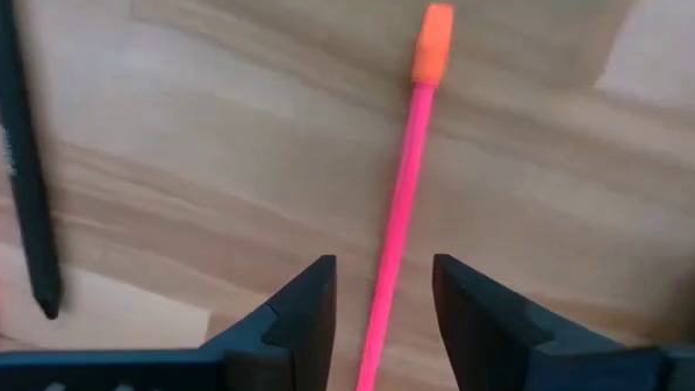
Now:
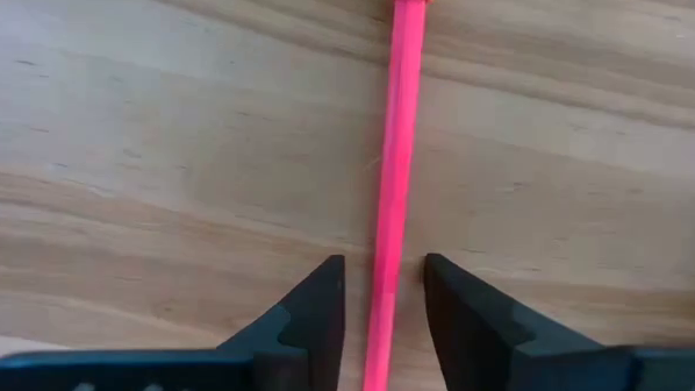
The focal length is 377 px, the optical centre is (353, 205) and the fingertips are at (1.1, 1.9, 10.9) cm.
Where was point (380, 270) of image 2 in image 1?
[384, 265]
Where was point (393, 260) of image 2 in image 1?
[397, 256]
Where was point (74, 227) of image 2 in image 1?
[177, 206]
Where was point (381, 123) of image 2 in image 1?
[397, 161]
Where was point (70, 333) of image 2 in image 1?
[162, 283]
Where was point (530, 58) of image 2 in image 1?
[507, 127]
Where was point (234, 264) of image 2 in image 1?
[282, 245]
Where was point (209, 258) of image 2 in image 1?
[266, 239]
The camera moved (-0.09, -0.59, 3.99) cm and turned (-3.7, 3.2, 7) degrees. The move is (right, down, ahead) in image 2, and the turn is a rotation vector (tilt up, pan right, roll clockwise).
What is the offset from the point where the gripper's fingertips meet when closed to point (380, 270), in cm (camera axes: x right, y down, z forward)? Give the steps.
Match in image 1: (384, 265)
Lens distortion: small
With the camera's turn undone = (384, 265) rotated by (3.7, -3.2, -7) degrees = (368, 237)
Disparity in y = 237 - 270 = -33 px
Pixels from centre = 237 - 205 = 32 px
Depth = (focal length · move down - pixels from centre · move ahead) / disparity = (377 · (-0.59) - 32 · 3.99) / (-33) = (-222.43 - 127.68) / (-33) = -350.11 / (-33) = 10.6 cm
Right of the camera = (x - centre x) · depth / focal length = (380 - 353) · 10.6 / 377 = 0.8 cm
Down from the camera = (y - centre y) · depth / focal length = (270 - 205) · 10.6 / 377 = 1.8 cm
Offset = (right, down, depth) - fingertips = (0.8, 1.8, 10.6) - (1.1, 1.9, 10.9) = (-0.3, -0.1, -0.3) cm
Between the fingers? yes
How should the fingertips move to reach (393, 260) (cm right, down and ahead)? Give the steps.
Match in image 1: (397, 256)
Lens distortion: small
With the camera's turn undone = (397, 256) rotated by (3.7, -3.2, -7) degrees = (380, 227)
Disparity in y = 227 - 260 = -33 px
Pixels from centre = 227 - 205 = 22 px
Depth = (focal length · move down - pixels from centre · move ahead) / disparity = (377 · (-0.59) - 22 · 3.99) / (-33) = (-222.43 - 87.78) / (-33) = -310.21 / (-33) = 9.4 cm
Right of the camera = (x - centre x) · depth / focal length = (393 - 353) · 9.4 / 377 = 1.0 cm
Down from the camera = (y - centre y) · depth / focal length = (260 - 205) · 9.4 / 377 = 1.4 cm
Offset = (right, down, depth) - fingertips = (1.0, 1.4, 9.4) - (1.1, 1.9, 10.9) = (-0.1, -0.5, -1.5) cm
Between the fingers? maybe
